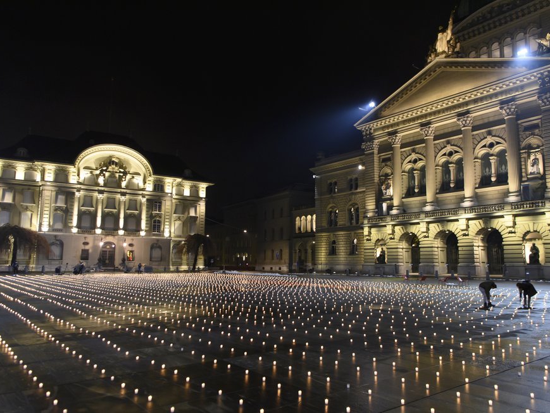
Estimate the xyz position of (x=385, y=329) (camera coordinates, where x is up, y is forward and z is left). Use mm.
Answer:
(-3366, 11832, -3046)

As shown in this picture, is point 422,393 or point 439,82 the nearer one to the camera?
point 422,393

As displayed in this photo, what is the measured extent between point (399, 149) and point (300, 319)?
3932 cm

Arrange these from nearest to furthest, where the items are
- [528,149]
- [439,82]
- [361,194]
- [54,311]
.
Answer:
[54,311], [528,149], [439,82], [361,194]

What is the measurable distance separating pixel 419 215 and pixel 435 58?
1695cm

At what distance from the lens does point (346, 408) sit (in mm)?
5638

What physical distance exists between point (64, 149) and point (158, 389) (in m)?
72.1

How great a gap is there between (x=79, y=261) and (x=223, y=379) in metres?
65.1

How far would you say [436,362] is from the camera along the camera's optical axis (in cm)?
809

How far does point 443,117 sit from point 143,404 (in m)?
45.3

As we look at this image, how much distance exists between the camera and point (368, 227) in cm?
5057

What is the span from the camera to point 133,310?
52.6 feet

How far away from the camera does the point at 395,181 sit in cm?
4892

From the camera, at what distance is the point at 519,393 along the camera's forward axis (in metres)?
6.18

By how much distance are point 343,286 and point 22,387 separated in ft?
80.8

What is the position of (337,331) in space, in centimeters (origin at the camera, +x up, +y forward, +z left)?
(-333, 1148, -167)

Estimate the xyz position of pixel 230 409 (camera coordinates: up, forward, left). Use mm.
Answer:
(-2646, 5657, 576)

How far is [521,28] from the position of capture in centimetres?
4781

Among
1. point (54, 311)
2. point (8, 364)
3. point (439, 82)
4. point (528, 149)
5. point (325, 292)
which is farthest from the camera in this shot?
point (439, 82)

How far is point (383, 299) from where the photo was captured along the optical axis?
66.4ft

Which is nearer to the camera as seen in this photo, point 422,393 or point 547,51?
point 422,393

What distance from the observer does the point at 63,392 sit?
630 cm

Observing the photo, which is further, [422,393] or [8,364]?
[8,364]
